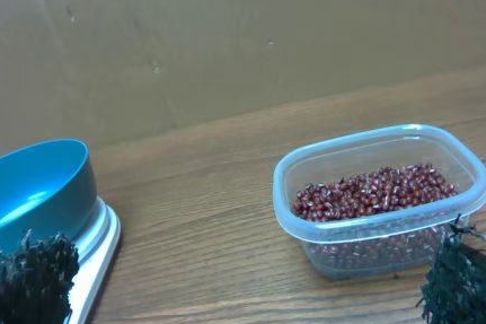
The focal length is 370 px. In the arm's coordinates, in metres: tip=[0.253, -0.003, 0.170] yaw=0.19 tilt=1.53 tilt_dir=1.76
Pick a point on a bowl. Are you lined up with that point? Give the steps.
Bowl: at (387, 242)
Going straight down, the gripper lands: below the picture
Gap right in the picture ≈ 0.063 m
Gap up in the picture ≈ 0.125 m
Picture right, in the arm's axes = (cos(yaw), sin(yaw)) = (cos(0.19), sin(0.19)) = (0.982, 0.189)
Picture up, in the arm's axes = (-sin(yaw), cos(yaw)) = (-0.189, 0.982)
Move = gap right × picture right + gap up × picture up = 0.063 × (0.982, 0.189) + 0.125 × (-0.189, 0.982) = (0.038, 0.135) m
Target = tip + move = (0.253, -0.003) + (0.038, 0.135) = (0.291, 0.132) m
Distance to move = √(0.038² + 0.135²) = 0.140 m
Lined up (within 0.02 m)? 0.140 ≥ 0.02, so no
